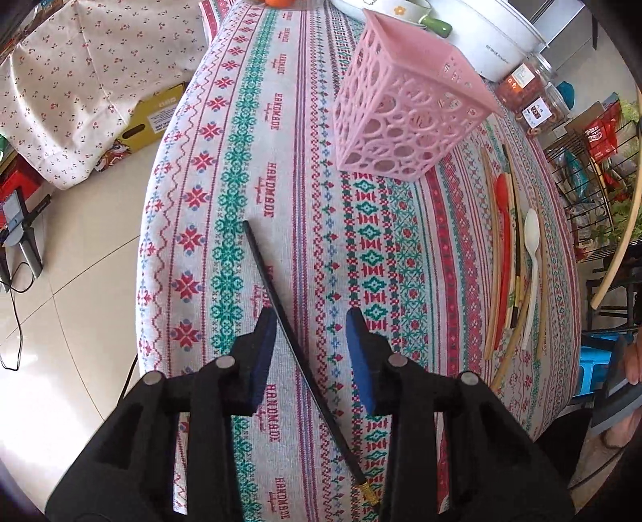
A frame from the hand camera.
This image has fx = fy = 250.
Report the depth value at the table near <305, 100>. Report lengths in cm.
The table near <305, 100> sits about 17.8cm away.
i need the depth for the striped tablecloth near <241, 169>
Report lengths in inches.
Roughly 6.0in.
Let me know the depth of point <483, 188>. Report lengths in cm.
That's 20.3cm.
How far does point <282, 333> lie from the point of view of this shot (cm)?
That's 13.5cm.
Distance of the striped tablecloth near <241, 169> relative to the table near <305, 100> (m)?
approx 0.086m
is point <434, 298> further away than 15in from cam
No
